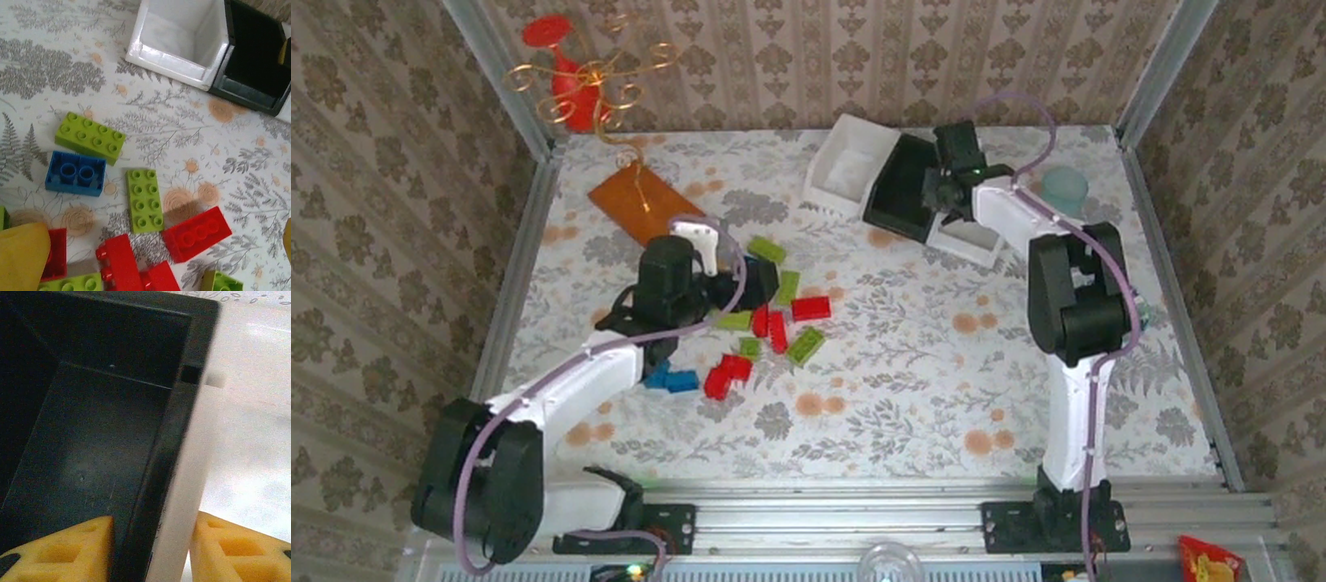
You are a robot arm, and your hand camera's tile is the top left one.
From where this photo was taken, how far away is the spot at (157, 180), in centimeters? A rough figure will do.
26 cm.

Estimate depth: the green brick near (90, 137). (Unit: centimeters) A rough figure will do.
24 cm.

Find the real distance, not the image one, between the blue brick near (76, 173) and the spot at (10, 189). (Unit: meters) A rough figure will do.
0.06 m.

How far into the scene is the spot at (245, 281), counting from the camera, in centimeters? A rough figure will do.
24 cm.

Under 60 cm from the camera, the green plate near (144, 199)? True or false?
True.

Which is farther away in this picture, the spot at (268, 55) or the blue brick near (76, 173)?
The spot at (268, 55).

